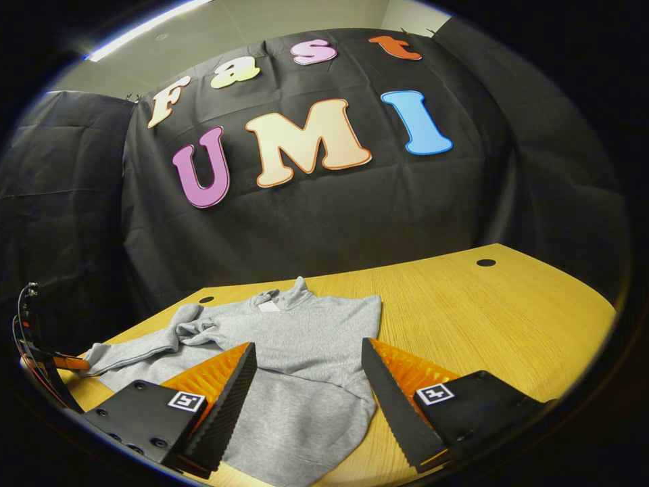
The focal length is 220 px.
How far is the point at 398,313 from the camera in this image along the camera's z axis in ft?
1.199

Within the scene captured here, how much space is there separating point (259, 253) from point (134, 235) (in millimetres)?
738

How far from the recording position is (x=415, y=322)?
1.046ft

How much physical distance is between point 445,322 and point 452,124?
2.456ft

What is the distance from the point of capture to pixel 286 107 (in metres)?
0.604

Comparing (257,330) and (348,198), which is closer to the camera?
(257,330)

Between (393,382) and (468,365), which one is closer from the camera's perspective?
(393,382)

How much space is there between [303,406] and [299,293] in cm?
34.0

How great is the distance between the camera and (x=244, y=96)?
0.603 meters

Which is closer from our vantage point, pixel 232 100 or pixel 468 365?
pixel 468 365

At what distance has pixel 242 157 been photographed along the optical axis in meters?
0.657

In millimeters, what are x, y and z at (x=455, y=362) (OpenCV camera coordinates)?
(174, 169, 197)

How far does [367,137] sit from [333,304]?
1.874 ft

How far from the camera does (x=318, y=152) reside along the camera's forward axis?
24.97 inches

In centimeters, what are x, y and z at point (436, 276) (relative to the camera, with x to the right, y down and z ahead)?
(27.7, 9.0, 47.7)

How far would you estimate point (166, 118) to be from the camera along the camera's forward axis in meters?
0.643

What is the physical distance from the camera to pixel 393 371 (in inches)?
3.72
